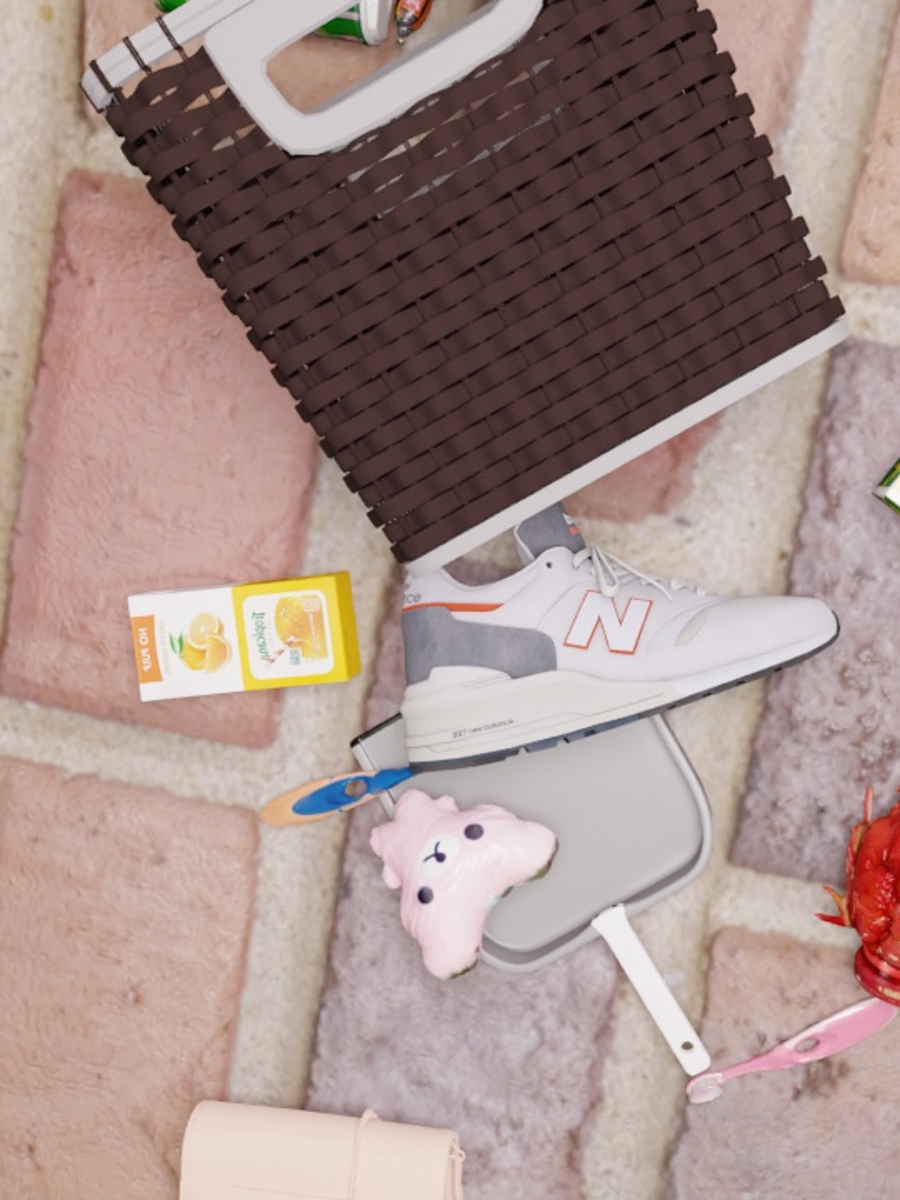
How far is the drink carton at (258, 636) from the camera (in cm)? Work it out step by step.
Edge pixels: (133, 650), (356, 625)
True size across the line of sight: about 12.6 cm
Size in pixels = sqrt((356 - 133)^2 + (650 - 625)^2) = 224 px
Focal length: about 1530 px
Distance from the camera = focal length * true size / size in pixels = 1530 * 12.6 / 224 = 86.1 cm
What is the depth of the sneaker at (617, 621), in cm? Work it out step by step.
Edge pixels: (404, 743), (831, 610)
True size across the line of sight: about 23.6 cm
Size in pixels = sqrt((831 - 404)^2 + (743 - 610)^2) = 447 px
Distance from the camera = focal length * true size / size in pixels = 1530 * 23.6 / 447 = 80.8 cm
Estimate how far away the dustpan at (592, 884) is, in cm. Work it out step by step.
Edge pixels: (382, 803), (708, 803)
True size across the line of sight: about 18.5 cm
Size in pixels = 708 - 382 = 326 px
Distance from the camera = focal length * true size / size in pixels = 1530 * 18.5 / 326 = 86.8 cm
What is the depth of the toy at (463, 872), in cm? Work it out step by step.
Edge pixels: (542, 823), (428, 973)
True size across the line of sight: about 10.2 cm
Size in pixels = sqrt((542 - 428)^2 + (973 - 823)^2) = 188 px
Distance from the camera = focal length * true size / size in pixels = 1530 * 10.2 / 188 = 83.0 cm
